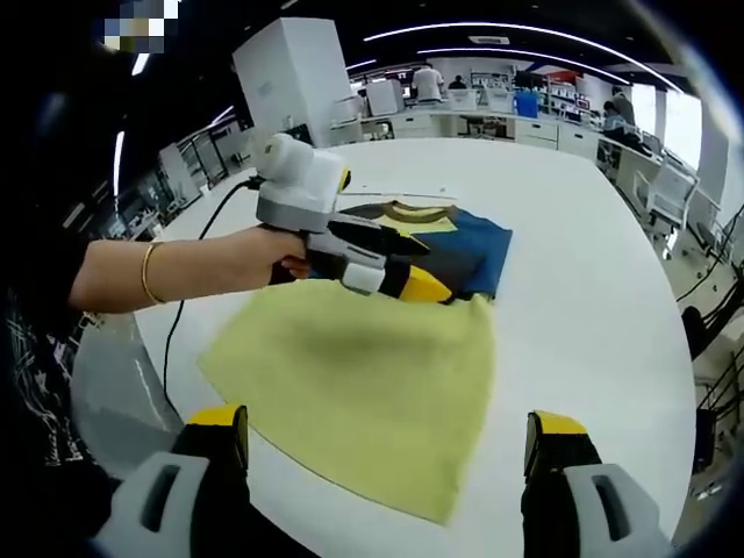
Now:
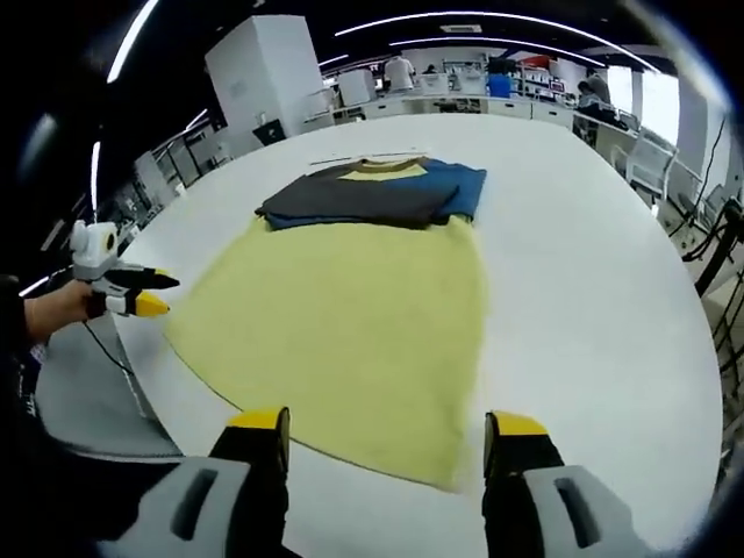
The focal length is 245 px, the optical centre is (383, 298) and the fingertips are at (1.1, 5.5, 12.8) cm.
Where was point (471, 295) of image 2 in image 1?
[481, 377]
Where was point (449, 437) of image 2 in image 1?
[448, 488]
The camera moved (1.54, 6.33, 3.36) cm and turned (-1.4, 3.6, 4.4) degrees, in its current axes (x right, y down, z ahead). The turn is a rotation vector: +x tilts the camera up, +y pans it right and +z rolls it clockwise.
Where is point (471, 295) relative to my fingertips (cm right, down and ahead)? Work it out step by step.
Match in image 1: (481, 377)
Lens distortion: too large to triangulate
Depth ≈ 17.5 cm
Right of the camera ≈ 6.5 cm
Down from the camera ≈ -0.2 cm
Offset = (right, down, depth) - fingertips = (6.5, -0.2, 17.5) - (1.1, 5.5, 12.8) = (5.4, -5.7, 4.7) cm
Between the fingers? no
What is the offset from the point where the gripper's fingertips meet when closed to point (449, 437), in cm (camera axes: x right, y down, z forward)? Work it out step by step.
Match in image 1: (448, 488)
Lens distortion: too large to triangulate
Depth ≈ 11.6 cm
Right of the camera ≈ 3.6 cm
Down from the camera ≈ 7.6 cm
Offset = (right, down, depth) - fingertips = (3.6, 7.6, 11.6) - (1.1, 5.5, 12.8) = (2.5, 2.1, -1.2) cm
Between the fingers? no
